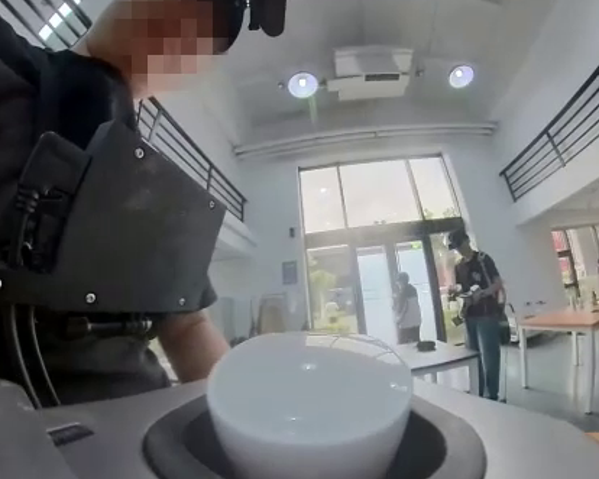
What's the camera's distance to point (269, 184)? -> Approximately 608 cm
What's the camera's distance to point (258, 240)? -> Approximately 563 cm
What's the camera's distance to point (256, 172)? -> Approximately 626 cm
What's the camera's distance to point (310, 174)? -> Approximately 624 cm
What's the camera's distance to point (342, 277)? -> Approximately 531 cm
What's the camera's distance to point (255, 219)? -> Approximately 582 cm
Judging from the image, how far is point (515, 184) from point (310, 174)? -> Approximately 590 cm
